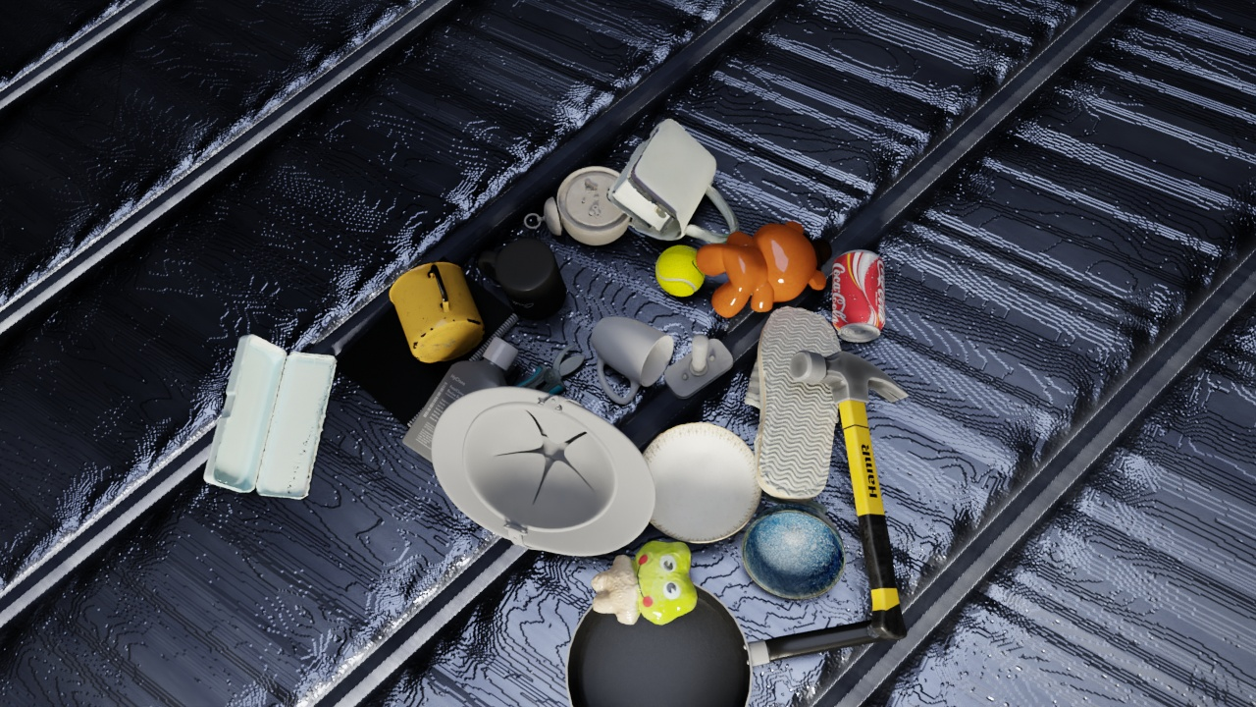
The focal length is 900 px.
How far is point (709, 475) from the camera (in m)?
1.030
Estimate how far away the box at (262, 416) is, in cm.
115.8
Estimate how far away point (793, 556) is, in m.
0.991
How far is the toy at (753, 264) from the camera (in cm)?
114.8
